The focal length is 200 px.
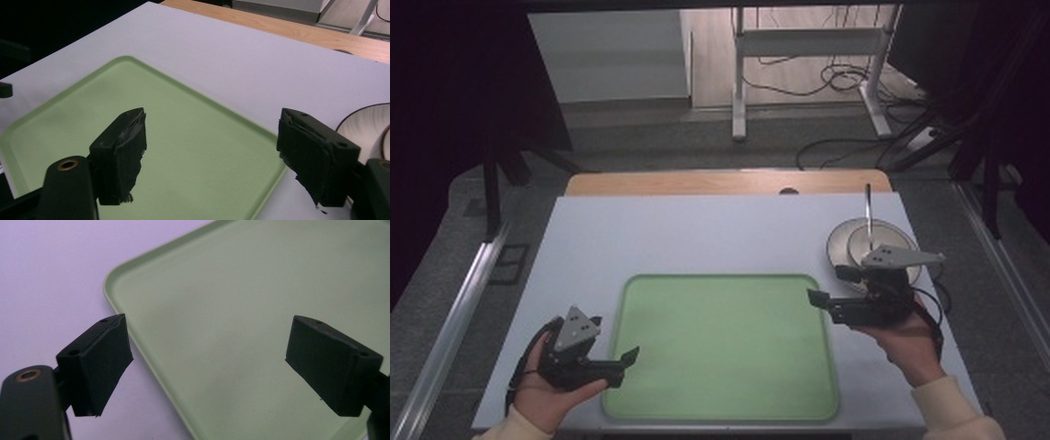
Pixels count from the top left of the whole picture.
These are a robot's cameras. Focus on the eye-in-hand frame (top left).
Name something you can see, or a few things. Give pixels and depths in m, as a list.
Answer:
- tray (161,128): 0.300 m

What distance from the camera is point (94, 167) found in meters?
0.07

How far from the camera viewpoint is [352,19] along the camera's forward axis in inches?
57.46

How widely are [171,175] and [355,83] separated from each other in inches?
11.84

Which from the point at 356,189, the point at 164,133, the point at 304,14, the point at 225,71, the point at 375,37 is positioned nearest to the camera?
the point at 356,189

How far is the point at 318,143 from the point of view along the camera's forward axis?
0.07m

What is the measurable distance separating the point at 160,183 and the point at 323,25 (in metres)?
1.74

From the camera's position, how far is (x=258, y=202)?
0.702 ft

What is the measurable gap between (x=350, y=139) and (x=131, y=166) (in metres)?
0.25

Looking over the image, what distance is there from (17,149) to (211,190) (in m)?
0.31

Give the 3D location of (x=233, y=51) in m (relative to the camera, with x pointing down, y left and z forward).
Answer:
(-0.115, -0.078, 0.394)

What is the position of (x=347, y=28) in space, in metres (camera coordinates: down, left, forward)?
(-0.572, -1.082, 1.398)

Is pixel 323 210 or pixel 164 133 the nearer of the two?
pixel 323 210

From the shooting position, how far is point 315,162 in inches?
2.83

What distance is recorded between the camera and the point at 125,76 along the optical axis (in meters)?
0.39

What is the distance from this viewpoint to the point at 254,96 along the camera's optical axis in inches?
12.38

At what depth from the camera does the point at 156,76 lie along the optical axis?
37.7 cm

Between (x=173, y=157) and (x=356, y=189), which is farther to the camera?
(x=173, y=157)
